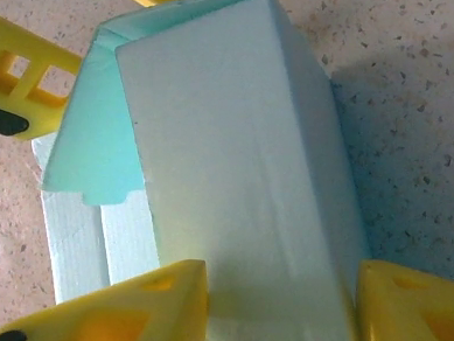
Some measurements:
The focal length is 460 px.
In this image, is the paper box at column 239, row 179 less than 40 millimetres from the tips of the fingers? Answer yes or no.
yes
